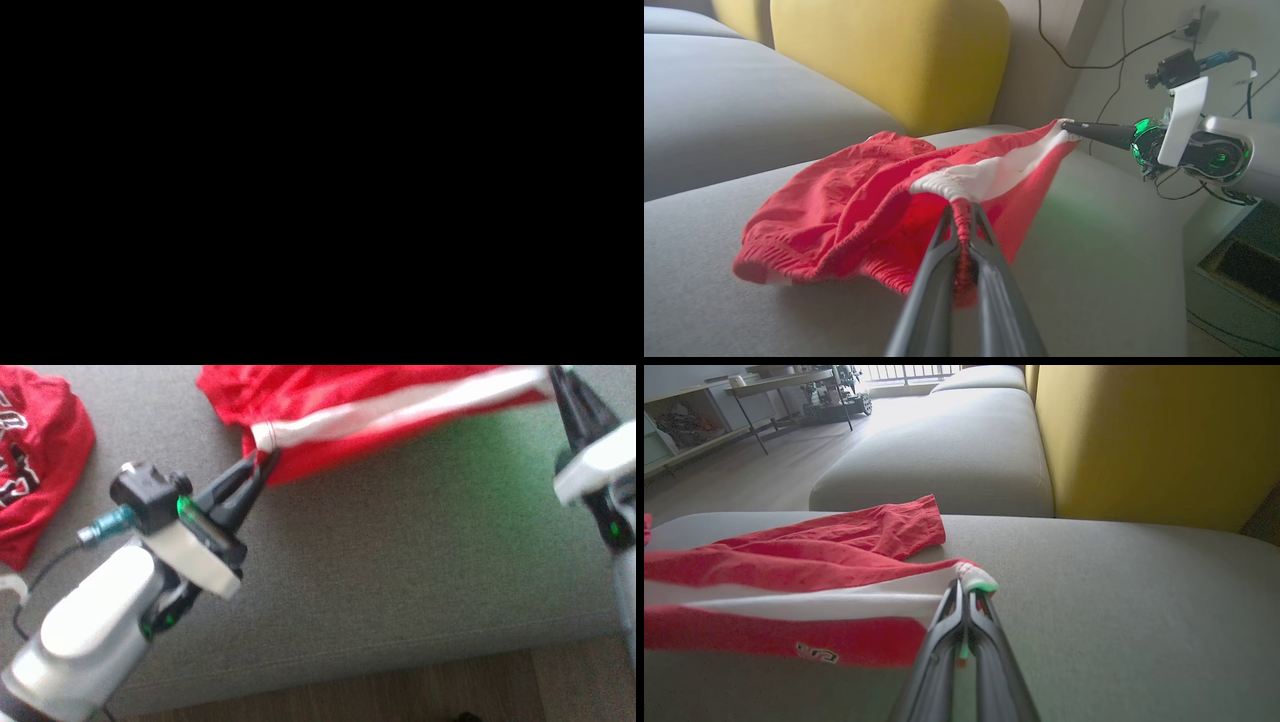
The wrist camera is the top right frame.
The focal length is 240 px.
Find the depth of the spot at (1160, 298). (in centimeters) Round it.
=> 26 centimeters
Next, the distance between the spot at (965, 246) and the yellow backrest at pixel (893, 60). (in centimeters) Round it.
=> 70 centimeters
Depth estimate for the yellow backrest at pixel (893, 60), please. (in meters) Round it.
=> 0.66 meters
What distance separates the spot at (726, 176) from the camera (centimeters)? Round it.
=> 38 centimeters
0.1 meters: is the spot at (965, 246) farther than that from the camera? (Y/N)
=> N
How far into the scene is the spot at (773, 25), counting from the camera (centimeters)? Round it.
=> 109 centimeters
